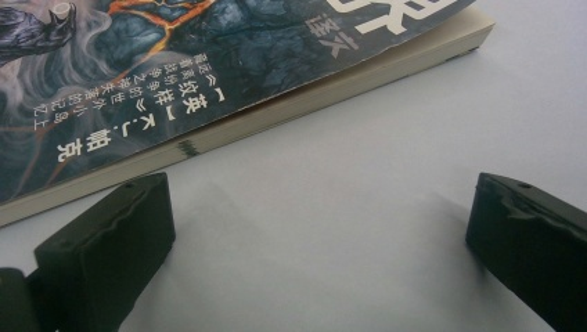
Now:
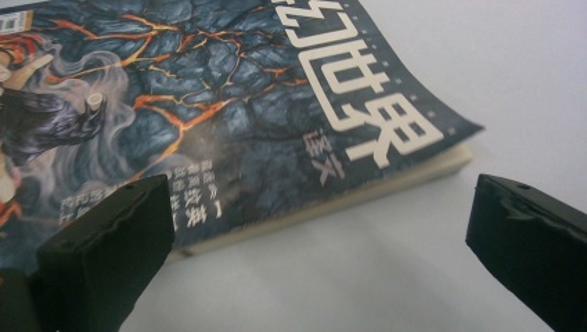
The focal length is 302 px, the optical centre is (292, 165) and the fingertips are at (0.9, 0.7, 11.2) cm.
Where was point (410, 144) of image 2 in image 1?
[426, 10]
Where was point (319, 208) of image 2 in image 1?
[333, 85]
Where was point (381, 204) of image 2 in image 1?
[398, 86]
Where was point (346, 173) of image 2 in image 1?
[360, 45]
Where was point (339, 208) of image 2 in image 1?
[354, 93]
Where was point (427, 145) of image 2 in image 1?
[446, 6]
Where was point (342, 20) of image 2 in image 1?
out of view
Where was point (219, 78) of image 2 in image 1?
out of view
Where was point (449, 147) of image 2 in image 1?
[472, 2]
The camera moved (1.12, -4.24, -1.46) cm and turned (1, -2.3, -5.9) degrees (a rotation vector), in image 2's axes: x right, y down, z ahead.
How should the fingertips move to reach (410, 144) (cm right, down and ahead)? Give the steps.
In image 1: (426, 10)
Lens distortion: small
Without the rotation = (426, 10) rotated by (-1, 2.3, 5.9) degrees = (455, 29)
Disparity in y = 29 − 144 = -115 px
Pixels from centre = 29 − 165 = -136 px
Depth = (focal length × move down − pixels from centre × move ahead) / disparity = (302 × (-4.24) − (-136) × (-1.46)) / (-115) = (-1280.48 − 198.56) / (-115) = -1479.04 / (-115) = 12.9 cm
Right of the camera = (x − centre x) × depth / focal length = (410 − 292) × 12.9 / 302 = 5.0 cm
Down from the camera = (y − centre y) × depth / focal length = (144 − 165) × 12.9 / 302 = -0.9 cm
Offset = (right, down, depth) − fingertips = (5.0, -0.9, 12.9) − (0.9, 0.7, 11.2) = (4.1, -1.6, 1.7) cm
Between the fingers? no
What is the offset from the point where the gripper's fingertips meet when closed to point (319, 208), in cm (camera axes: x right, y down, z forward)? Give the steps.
In image 1: (333, 85)
Lens distortion: small
Without the rotation = (333, 85) rotated by (-1, 2.3, 5.9) degrees = (353, 95)
Disparity in y = 95 − 208 = -113 px
Pixels from centre = 95 − 165 = -70 px
Depth = (focal length × move down − pixels from centre × move ahead) / disparity = (302 × (-4.24) − (-70) × (-1.46)) / (-113) = (-1280.48 − 102.2) / (-113) = -1382.68 / (-113) = 12.2 cm
Right of the camera = (x − centre x) × depth / focal length = (319 − 292) × 12.2 / 302 = 1.1 cm
Down from the camera = (y − centre y) × depth / focal length = (208 − 165) × 12.2 / 302 = 1.7 cm
Offset = (right, down, depth) − fingertips = (1.1, 1.7, 12.2) − (0.9, 0.7, 11.2) = (0.2, 1.0, 1.0) cm
Between the fingers? maybe
